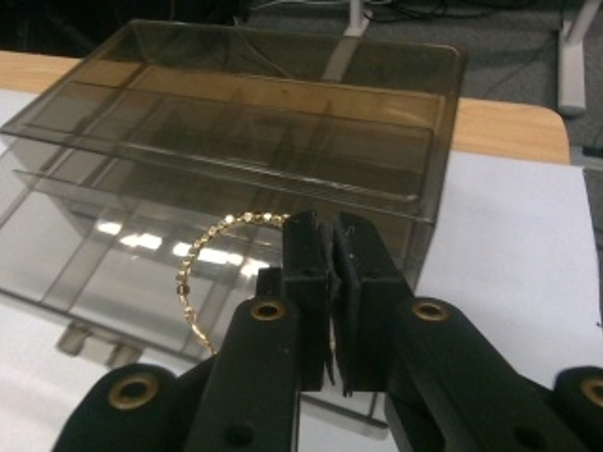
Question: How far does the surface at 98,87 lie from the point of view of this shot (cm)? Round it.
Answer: It's 27 cm away.

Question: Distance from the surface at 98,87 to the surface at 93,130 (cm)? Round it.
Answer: About 3 cm.

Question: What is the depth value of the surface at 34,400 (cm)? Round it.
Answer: About 23 cm from the camera.

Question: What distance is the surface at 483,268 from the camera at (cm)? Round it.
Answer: It's 26 cm away.

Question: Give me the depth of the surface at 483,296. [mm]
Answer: It's roughly 254 mm from the lens.

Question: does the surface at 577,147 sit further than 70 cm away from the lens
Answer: yes

